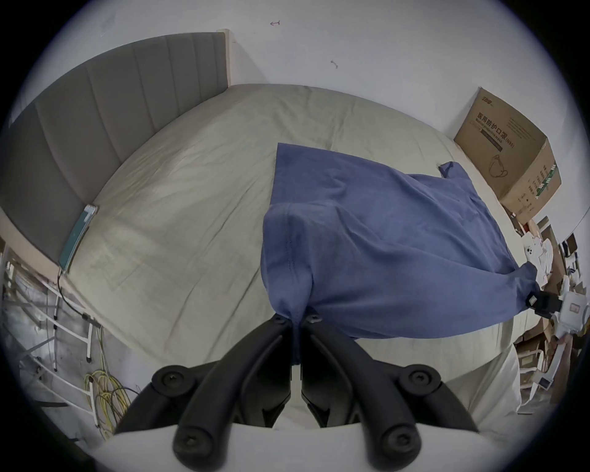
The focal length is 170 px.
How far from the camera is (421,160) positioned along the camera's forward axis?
39.6cm

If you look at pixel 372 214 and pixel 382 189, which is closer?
pixel 372 214

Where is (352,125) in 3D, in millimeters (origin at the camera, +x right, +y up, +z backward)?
(170, 334, -438)

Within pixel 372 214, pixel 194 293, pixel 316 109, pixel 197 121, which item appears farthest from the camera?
pixel 316 109

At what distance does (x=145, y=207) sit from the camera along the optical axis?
0.729 feet

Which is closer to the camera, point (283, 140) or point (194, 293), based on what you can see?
point (194, 293)

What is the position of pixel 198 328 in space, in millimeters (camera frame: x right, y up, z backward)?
(-101, -95, -148)

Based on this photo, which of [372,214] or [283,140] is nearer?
[372,214]

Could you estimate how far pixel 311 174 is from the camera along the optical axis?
0.277m

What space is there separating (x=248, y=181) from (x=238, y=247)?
0.395 feet

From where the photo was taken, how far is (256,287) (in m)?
0.180

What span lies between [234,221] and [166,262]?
10.5 cm

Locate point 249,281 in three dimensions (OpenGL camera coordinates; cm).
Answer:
(-5.0, -4.8, -18.3)

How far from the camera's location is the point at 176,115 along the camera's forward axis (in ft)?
1.433

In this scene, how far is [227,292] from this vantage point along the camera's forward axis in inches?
6.81

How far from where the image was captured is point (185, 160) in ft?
0.955

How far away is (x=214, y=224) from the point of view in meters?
0.217

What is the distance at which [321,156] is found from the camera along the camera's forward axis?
0.305 metres

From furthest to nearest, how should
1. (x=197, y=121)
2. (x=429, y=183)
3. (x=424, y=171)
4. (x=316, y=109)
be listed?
(x=316, y=109) > (x=197, y=121) > (x=424, y=171) > (x=429, y=183)

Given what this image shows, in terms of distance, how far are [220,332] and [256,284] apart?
6.5cm

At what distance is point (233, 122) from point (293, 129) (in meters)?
0.171

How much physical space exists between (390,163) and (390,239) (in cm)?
22.6

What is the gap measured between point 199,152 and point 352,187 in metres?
0.313
